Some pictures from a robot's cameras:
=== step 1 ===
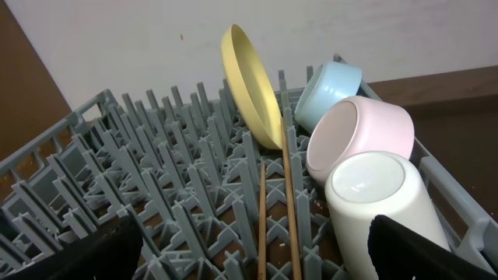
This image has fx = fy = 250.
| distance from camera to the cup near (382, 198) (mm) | 139 |
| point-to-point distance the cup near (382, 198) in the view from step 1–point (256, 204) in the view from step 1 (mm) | 171 |
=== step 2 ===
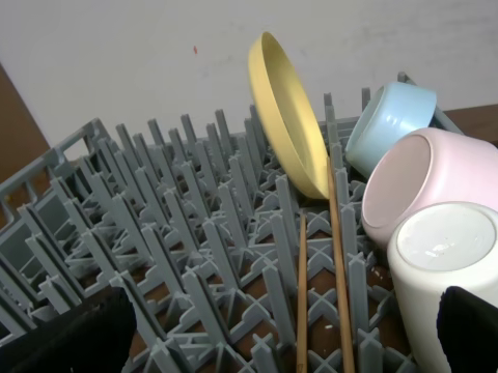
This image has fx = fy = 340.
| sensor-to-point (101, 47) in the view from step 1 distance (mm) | 569 |
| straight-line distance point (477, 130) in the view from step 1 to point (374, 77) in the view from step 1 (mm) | 246 |
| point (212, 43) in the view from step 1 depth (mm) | 554 |
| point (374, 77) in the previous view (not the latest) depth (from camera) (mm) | 577 |
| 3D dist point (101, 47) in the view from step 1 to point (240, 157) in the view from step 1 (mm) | 435 |
